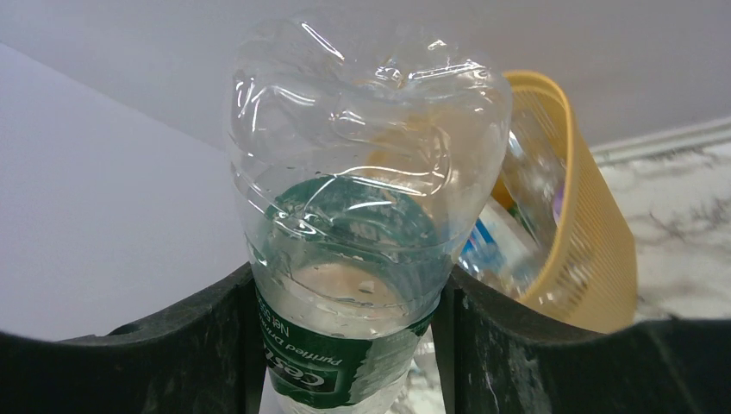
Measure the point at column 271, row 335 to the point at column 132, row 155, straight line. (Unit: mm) 791
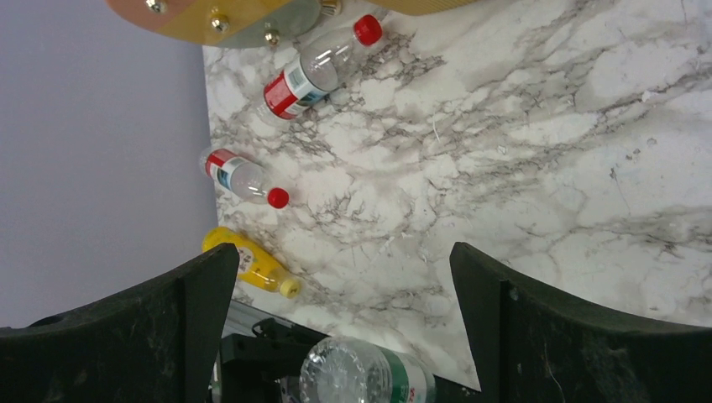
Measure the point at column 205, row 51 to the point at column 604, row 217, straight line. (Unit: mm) 754
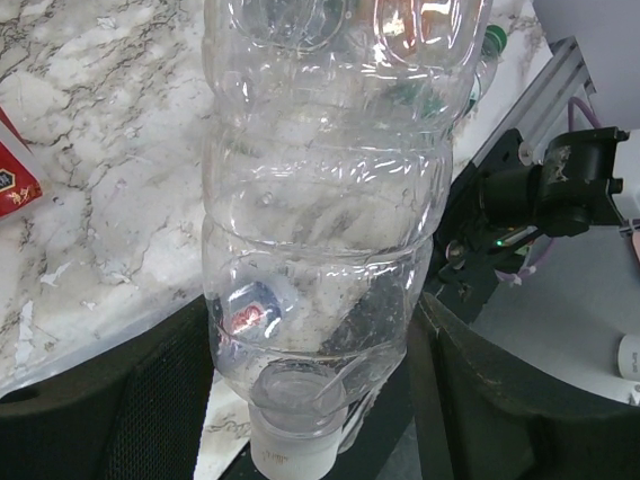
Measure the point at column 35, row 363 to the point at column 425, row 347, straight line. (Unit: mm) 248
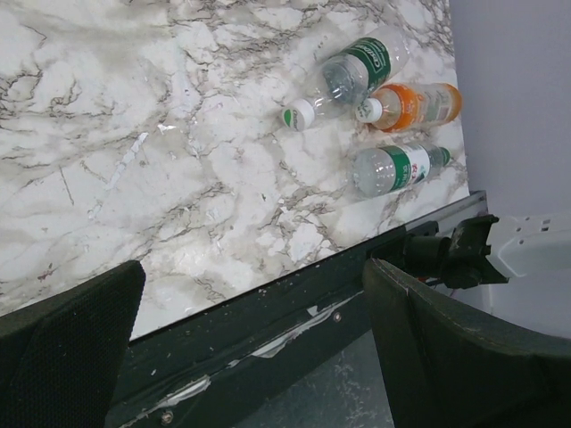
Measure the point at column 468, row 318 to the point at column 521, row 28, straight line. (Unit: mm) 790
